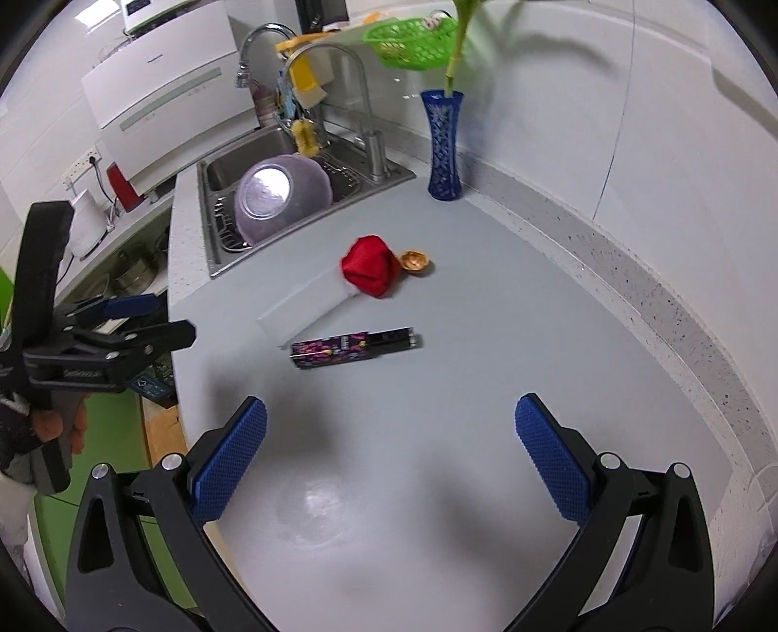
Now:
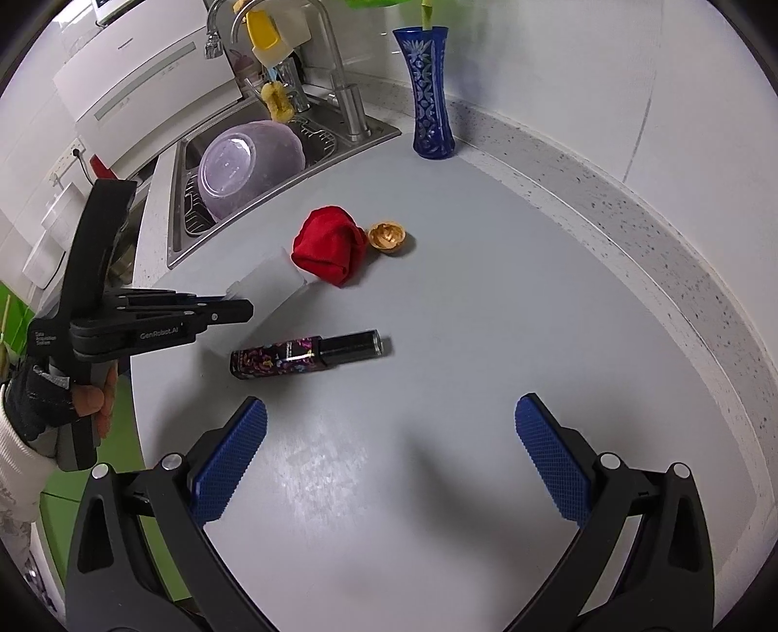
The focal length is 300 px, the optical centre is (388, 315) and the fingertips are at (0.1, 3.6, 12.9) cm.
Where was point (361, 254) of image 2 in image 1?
[395, 273]
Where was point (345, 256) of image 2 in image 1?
[385, 274]
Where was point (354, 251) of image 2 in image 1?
[390, 271]
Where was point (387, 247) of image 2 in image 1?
[414, 269]
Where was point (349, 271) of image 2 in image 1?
[387, 285]
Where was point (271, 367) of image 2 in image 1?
[329, 355]
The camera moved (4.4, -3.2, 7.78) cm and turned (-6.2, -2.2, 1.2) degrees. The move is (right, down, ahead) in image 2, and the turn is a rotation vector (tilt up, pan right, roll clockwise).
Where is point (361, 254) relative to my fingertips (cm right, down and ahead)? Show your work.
In image 1: (395, 273)
Lens distortion: small
Without the rotation = (395, 273) rotated by (6.2, 2.2, -1.2) degrees = (406, 239)
Parallax in x = 406 − 361 = 45 px
Pixels from centre = 406 − 388 = 18 px
Depth = (focal length × move right − pixels from centre × move ahead) / parallax = (300 × 4.4 − 18 × 7.78) / 45 = (1320 − 140.04) / 45 = 1179.96 / 45 = 26.2 cm
Right of the camera = (x − centre x) × depth / focal length = (361 − 388) × 26.2 / 300 = -2.4 cm
Down from the camera = (y − centre y) × depth / focal length = (254 − 315) × 26.2 / 300 = -5.3 cm
From the fingertips = (right, down, depth) − fingertips = (-2.4, -5.3, 26.2) − (0.1, 3.6, 12.9) = (-2.5, -8.9, 13.3) cm
Between the fingers? no
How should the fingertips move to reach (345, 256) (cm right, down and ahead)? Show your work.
In image 1: (385, 274)
Lens distortion: small
Without the rotation = (385, 274) rotated by (6.2, 2.2, -1.2) degrees = (395, 240)
Parallax in x = 395 − 345 = 50 px
Pixels from centre = 395 − 388 = 7 px
Depth = (focal length × move right − pixels from centre × move ahead) / parallax = (300 × 4.4 − 7 × 7.78) / 50 = (1320 − 54.46) / 50 = 1265.54 / 50 = 25.3 cm
Right of the camera = (x − centre x) × depth / focal length = (345 − 388) × 25.3 / 300 = -3.6 cm
Down from the camera = (y − centre y) × depth / focal length = (256 − 315) × 25.3 / 300 = -5.0 cm
From the fingertips = (right, down, depth) − fingertips = (-3.6, -5.0, 25.3) − (0.1, 3.6, 12.9) = (-3.7, -8.6, 12.4) cm
Between the fingers? no
